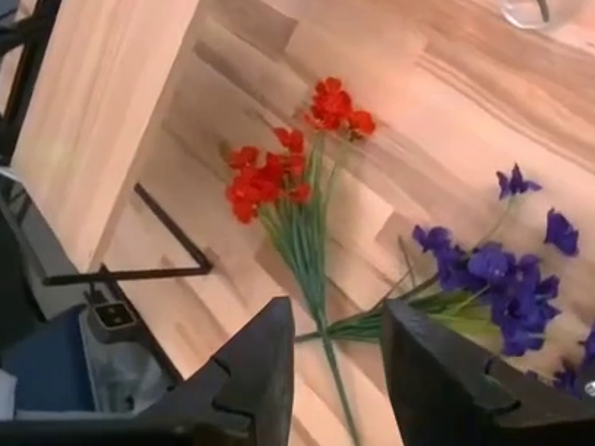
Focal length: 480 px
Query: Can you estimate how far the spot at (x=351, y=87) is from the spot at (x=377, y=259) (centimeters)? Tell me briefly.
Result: Best guess: 15.4 cm.
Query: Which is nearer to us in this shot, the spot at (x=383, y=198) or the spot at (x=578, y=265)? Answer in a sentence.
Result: The spot at (x=578, y=265) is closest.
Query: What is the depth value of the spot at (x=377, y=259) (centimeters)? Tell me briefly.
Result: 40.0 cm.
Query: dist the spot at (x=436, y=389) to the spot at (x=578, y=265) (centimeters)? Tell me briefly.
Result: Looks like 27.8 cm.
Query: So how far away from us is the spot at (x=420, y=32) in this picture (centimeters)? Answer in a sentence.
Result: Its depth is about 38.0 cm.
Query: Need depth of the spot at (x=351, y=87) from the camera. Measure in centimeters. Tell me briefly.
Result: About 42.0 cm from the camera.
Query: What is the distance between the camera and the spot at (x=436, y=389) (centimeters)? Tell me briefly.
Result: 7.2 cm or so.
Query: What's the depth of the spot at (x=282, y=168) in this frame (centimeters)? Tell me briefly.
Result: About 42.4 cm from the camera.
